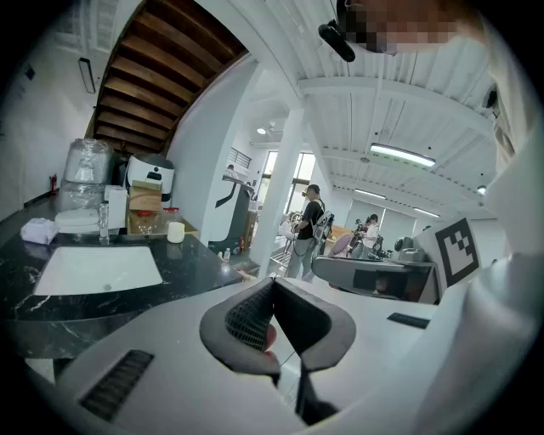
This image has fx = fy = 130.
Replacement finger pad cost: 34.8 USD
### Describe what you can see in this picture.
A dark gripper is in front of a black marbled counter with a sink and assorted items, in a bright white room with a wooden staircase overhead and people standing in the background.

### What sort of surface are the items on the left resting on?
A black marbled countertop

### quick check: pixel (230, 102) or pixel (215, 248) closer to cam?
Pixel (230, 102)

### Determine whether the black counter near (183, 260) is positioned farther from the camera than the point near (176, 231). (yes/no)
No

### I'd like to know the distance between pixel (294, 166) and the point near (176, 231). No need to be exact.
1.6 m

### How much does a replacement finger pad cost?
A replacement finger pad costs 34.8 USD.

